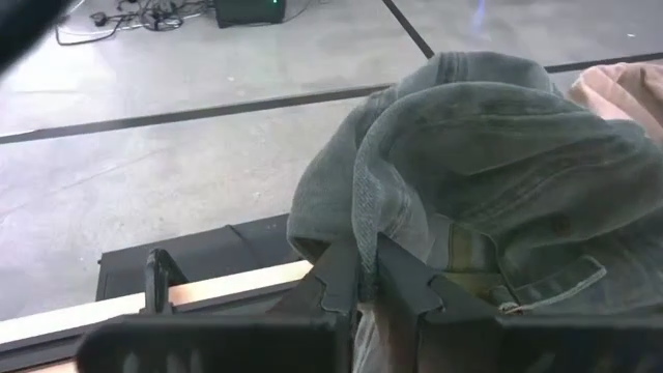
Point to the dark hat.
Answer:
(497, 197)

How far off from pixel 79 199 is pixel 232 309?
147.5 centimetres

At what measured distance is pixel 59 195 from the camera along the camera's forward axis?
4.622 feet

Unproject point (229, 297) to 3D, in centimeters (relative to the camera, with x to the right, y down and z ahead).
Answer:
(-9.2, 9.6, 29.5)

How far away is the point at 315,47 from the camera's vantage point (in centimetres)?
218.6

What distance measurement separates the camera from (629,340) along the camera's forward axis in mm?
36

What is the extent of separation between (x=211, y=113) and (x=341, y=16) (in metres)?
1.319

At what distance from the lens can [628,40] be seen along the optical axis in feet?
7.728

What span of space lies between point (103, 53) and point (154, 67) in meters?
0.413

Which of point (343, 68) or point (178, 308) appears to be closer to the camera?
point (178, 308)

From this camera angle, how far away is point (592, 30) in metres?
2.444

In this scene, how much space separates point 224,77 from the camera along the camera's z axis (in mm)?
1961

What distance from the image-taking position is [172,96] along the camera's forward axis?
72.52 inches

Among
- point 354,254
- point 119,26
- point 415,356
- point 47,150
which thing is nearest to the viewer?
point 415,356

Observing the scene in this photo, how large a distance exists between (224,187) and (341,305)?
146.7 cm

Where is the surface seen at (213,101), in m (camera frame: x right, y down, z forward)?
(-0.652, -0.482, 1.821)

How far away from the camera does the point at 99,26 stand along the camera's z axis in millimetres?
2320

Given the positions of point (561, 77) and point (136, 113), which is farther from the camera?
point (561, 77)
